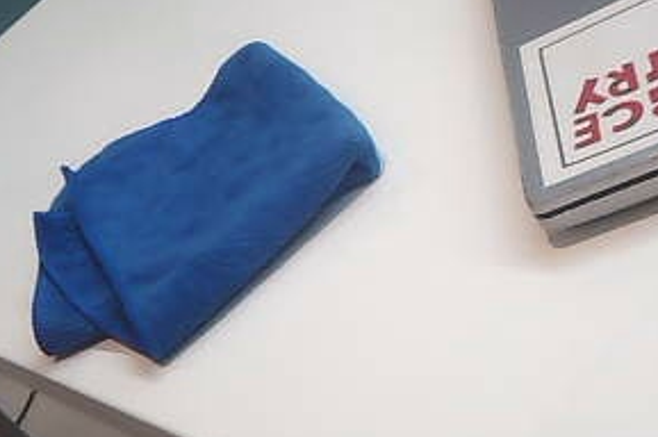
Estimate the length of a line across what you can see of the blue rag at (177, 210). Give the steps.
True size ≈ 16.6 cm
Edges: (34, 335), (319, 87)
Size in pixels = sqrt((319 - 34)^2 + (335 - 87)^2) = 378 px
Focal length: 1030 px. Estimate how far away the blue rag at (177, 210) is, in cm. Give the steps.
Distance from the camera = focal length * true size / size in pixels = 1030 * 16.6 / 378 = 45.2 cm
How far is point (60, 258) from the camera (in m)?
0.48
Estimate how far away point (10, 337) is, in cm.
48.0
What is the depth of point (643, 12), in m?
0.36
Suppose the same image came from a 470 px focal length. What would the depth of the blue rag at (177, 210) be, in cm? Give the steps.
Distance from the camera = focal length * true size / size in pixels = 470 * 16.6 / 378 = 20.6 cm
